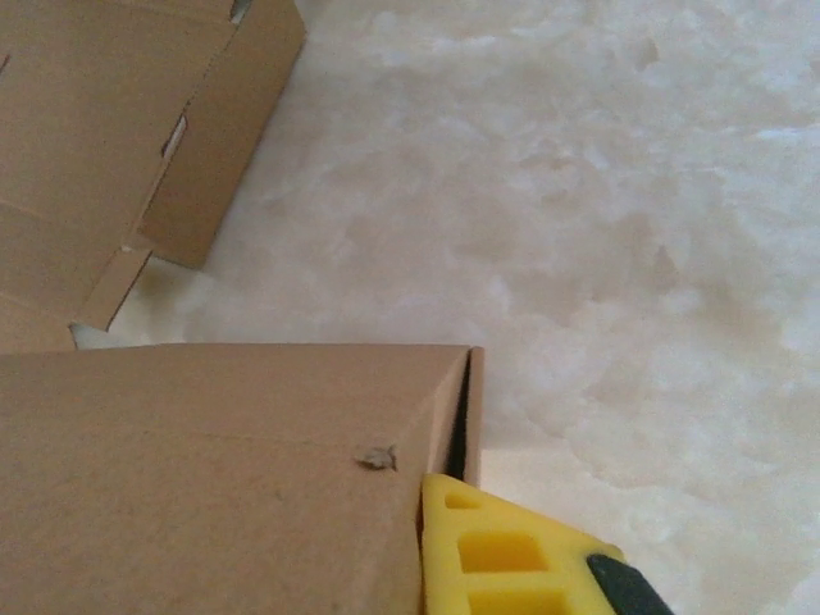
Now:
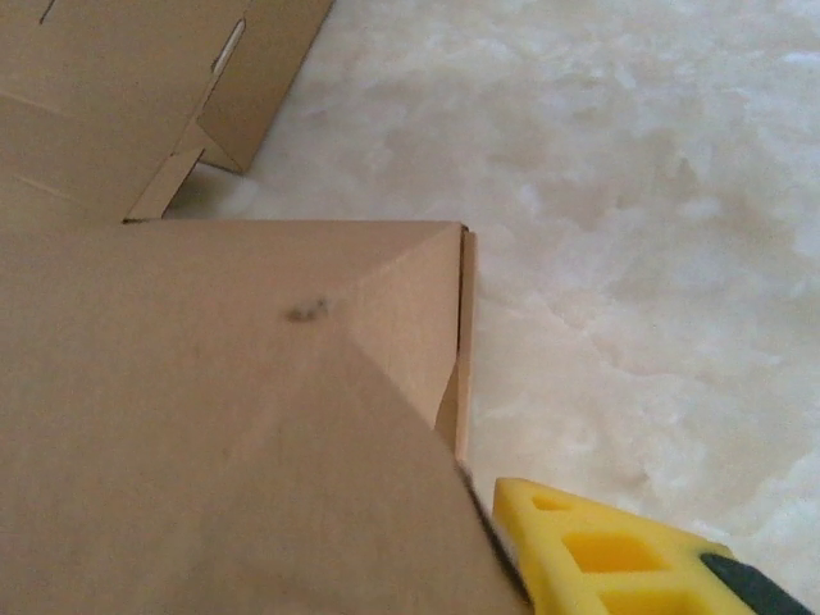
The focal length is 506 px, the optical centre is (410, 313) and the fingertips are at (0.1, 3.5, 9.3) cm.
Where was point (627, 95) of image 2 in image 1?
[599, 176]
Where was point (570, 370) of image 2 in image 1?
[551, 484]
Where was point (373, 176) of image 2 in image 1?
[335, 269]
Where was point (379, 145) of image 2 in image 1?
[340, 235]
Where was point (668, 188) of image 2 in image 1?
[646, 279]
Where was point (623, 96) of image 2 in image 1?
[595, 178]
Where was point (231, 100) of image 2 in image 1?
[172, 210]
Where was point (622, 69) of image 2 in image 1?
[592, 148]
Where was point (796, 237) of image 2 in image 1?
[782, 331]
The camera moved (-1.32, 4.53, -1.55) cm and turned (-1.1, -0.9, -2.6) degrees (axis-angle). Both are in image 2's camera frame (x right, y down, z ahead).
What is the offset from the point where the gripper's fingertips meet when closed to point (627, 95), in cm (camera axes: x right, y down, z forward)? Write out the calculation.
Same point in image 1: (599, 176)
Lens distortion: small
Without the rotation = (599, 176) rotated by (1.1, 0.9, 2.6) degrees = (615, 174)
Disparity in y = 174 - 95 = 79 px
Pixels from centre = 174 - 313 = -139 px
Depth = (focal length × move down - pixels from centre × move ahead) / disparity = (506 × 4.53 - (-139) × (-1.55)) / 79 = (2292.18 - 215.45) / 79 = 2076.73 / 79 = 26.3 cm
Right of the camera = (x - centre x) × depth / focal length = (627 - 410) × 26.3 / 506 = 11.3 cm
Down from the camera = (y - centre y) × depth / focal length = (95 - 313) × 26.3 / 506 = -11.3 cm
Offset = (right, down, depth) - fingertips = (11.3, -11.3, 26.3) - (0.1, 3.5, 9.3) = (11.2, -14.8, 17.0) cm
Between the fingers? no
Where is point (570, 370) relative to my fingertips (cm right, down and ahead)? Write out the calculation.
Same point in image 1: (551, 484)
Lens distortion: small
Without the rotation = (551, 484) rotated by (1.1, 0.9, 2.6) degrees = (551, 480)
Disparity in y = 480 - 370 = 110 px
Pixels from centre = 480 - 313 = 167 px
Depth = (focal length × move down - pixels from centre × move ahead) / disparity = (506 × 4.53 - 167 × (-1.55)) / 110 = (2292.18 - (-258.85)) / 110 = 2551.03 / 110 = 23.2 cm
Right of the camera = (x - centre x) × depth / focal length = (570 - 410) × 23.2 / 506 = 7.3 cm
Down from the camera = (y - centre y) × depth / focal length = (370 - 313) × 23.2 / 506 = 2.6 cm
Offset = (right, down, depth) - fingertips = (7.3, 2.6, 23.2) - (0.1, 3.5, 9.3) = (7.2, -0.9, 13.9) cm
Between the fingers? no
